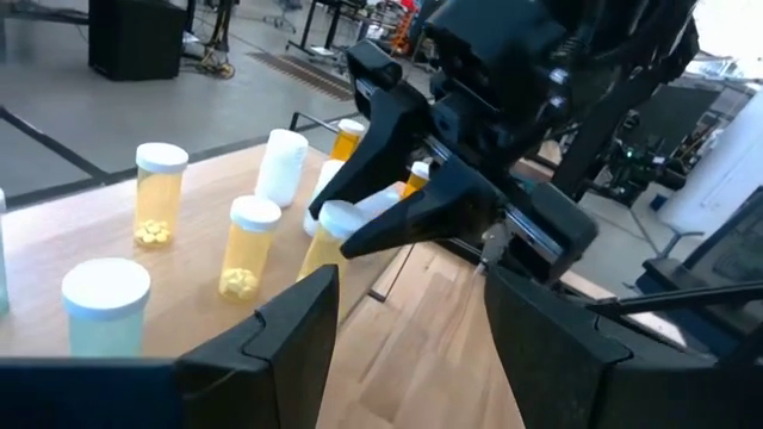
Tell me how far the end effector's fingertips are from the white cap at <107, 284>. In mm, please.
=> 113 mm.
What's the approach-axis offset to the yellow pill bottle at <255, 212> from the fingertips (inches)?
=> 4.0 in.
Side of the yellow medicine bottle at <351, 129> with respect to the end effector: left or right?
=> Left.
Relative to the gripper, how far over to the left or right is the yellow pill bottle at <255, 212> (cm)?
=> Left by 8.0 cm.
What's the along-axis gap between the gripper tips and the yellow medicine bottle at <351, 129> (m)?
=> 0.316 m.
